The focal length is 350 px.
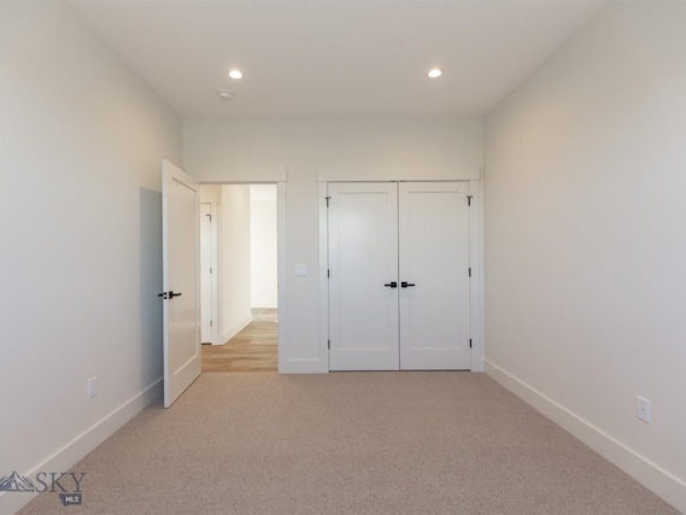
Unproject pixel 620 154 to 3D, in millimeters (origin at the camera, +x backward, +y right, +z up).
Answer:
(-2049, 1559, 579)

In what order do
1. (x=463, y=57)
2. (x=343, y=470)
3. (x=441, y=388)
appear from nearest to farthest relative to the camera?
1. (x=343, y=470)
2. (x=463, y=57)
3. (x=441, y=388)

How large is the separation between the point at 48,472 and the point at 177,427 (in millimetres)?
766

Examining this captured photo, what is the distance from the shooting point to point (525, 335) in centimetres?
300

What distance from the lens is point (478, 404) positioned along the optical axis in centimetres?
291

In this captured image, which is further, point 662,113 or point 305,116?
point 305,116

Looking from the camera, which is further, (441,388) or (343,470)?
(441,388)

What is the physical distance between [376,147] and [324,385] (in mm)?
2480

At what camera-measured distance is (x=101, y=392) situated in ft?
7.32

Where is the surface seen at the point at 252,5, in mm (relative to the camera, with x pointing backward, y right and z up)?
(-2008, -533, 1474)

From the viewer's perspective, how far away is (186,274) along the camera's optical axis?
3150 mm

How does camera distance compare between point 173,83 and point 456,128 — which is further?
point 456,128

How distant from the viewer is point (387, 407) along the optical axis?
9.31 feet

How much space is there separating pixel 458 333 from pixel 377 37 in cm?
289

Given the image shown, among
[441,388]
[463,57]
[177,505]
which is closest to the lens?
[177,505]

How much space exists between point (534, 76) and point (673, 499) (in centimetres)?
282

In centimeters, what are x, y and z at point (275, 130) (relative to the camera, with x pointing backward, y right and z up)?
(-365, -72, 134)

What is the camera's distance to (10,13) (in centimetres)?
158

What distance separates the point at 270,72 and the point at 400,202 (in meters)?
1.79

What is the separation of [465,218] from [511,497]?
2618 mm

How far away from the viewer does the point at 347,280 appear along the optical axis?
12.3ft

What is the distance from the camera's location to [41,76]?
1.76 m

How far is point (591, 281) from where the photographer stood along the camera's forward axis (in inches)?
89.1
